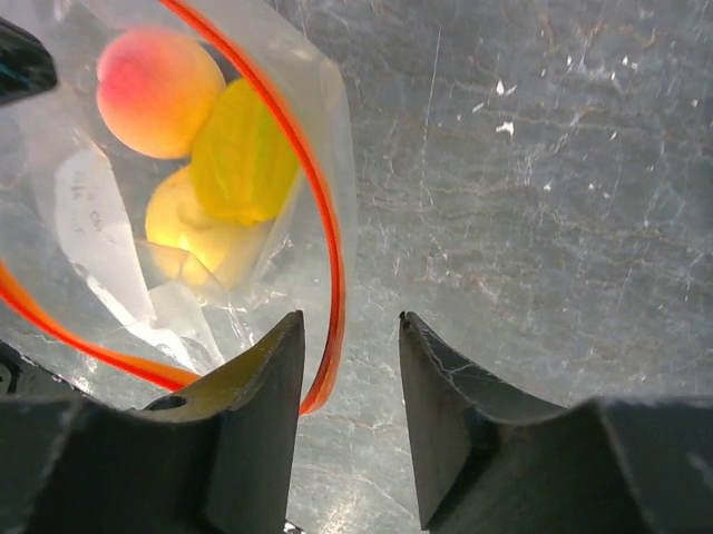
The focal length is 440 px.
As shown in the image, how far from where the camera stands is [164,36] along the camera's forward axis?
0.257 metres

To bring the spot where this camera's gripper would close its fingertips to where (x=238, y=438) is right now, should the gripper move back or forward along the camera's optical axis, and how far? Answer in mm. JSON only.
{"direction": "back", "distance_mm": 83}

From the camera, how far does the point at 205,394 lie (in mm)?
80

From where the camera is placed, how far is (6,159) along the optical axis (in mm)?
355

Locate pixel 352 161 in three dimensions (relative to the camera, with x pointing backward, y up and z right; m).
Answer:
(-0.299, 0.073, -0.003)

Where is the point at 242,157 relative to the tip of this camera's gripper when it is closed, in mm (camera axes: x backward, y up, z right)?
(-90, 78, -61)

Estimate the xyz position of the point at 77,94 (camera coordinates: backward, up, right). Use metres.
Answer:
(-0.332, 0.135, -0.215)

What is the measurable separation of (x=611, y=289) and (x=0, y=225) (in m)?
0.479

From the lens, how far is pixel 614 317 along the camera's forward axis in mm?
283

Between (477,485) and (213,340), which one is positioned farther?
(213,340)

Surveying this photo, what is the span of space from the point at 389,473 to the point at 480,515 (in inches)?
11.69

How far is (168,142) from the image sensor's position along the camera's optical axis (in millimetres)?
265

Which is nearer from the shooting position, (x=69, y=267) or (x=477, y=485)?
(x=477, y=485)

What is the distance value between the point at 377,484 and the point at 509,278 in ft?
0.623

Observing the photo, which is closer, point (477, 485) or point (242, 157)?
point (477, 485)

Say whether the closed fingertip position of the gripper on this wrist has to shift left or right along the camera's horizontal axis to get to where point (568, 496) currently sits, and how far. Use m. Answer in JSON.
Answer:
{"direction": "right", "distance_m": 0.021}

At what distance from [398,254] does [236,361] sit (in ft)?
0.702

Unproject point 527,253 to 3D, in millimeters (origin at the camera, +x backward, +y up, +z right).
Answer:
(-287, 10, 113)

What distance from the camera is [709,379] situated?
27.8cm

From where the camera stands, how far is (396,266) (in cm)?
30.6

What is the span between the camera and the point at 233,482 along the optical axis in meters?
0.065

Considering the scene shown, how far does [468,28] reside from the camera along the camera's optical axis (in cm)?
27.1

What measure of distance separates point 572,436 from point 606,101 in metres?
0.286

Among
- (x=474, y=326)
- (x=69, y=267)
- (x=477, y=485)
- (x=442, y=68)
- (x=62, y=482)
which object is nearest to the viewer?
(x=62, y=482)

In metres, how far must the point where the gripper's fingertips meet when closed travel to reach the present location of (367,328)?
0.171

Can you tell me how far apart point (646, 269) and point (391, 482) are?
236 mm

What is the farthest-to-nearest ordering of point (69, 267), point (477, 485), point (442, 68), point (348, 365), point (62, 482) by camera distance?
point (69, 267) → point (348, 365) → point (442, 68) → point (477, 485) → point (62, 482)
